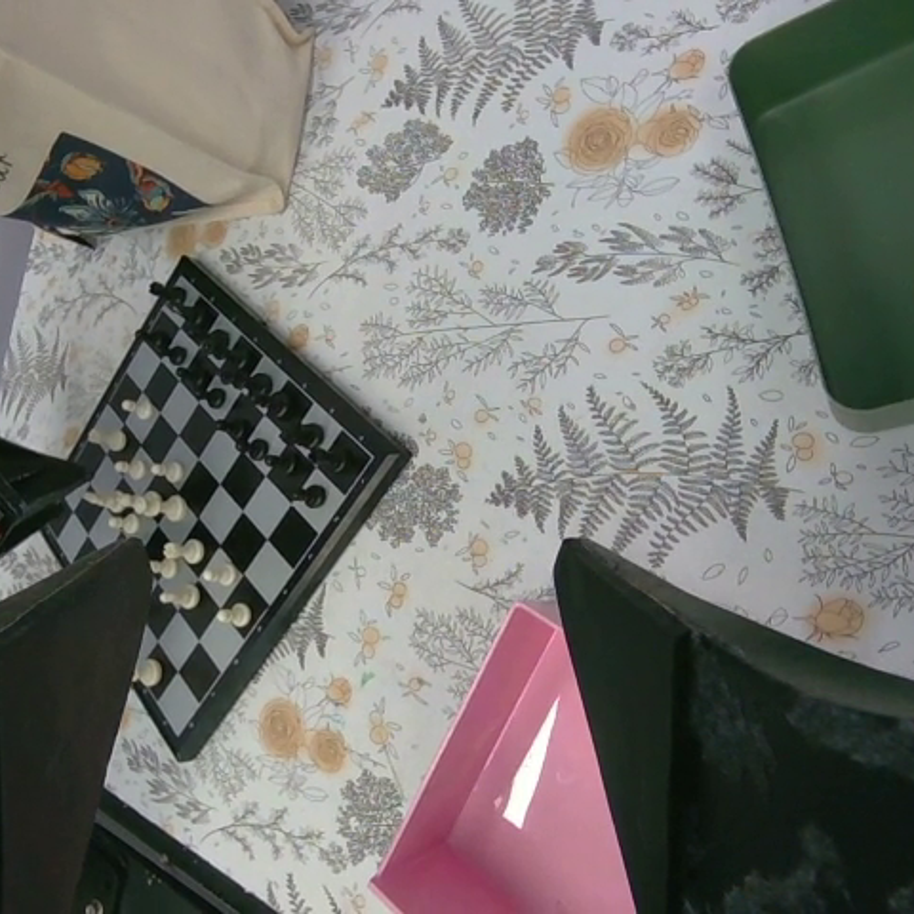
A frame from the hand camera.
Question: left or right to line up w/ the green tray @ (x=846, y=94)?
Answer: Right.

Question: To grab the white pawn @ (x=185, y=598), do I steer left or right?
Answer: Left.

Question: Is the tiny black chessmen less than 19 cm from where the fingers end?
Answer: No.

Question: Forward gap along the tool axis between gripper tips and the white pawn @ (x=185, y=598)? No need to be exact.
Answer: 19 cm.

